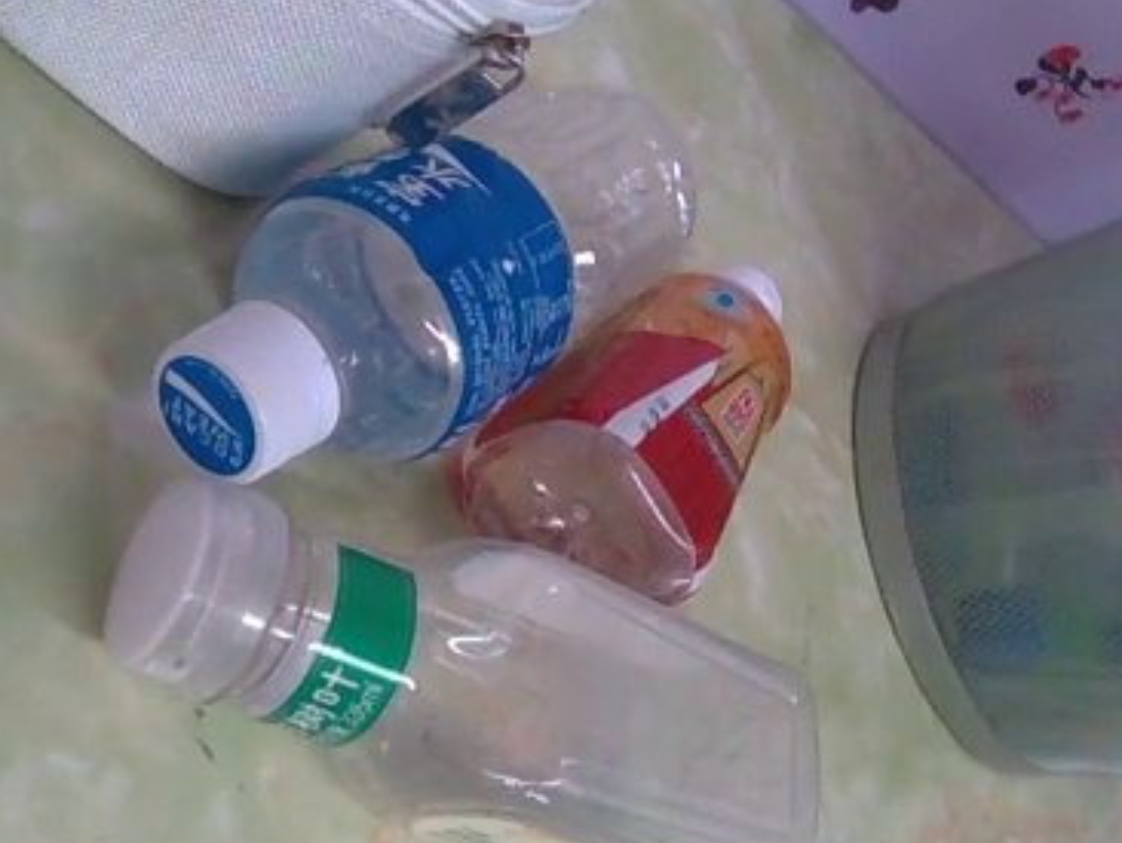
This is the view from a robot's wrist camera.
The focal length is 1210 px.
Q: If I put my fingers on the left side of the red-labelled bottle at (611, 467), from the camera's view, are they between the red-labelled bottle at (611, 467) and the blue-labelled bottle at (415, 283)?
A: Yes.
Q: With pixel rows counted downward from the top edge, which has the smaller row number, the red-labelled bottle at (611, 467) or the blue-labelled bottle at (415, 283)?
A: The blue-labelled bottle.
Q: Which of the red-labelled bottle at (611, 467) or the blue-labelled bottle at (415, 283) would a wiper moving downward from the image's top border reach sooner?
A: The blue-labelled bottle.
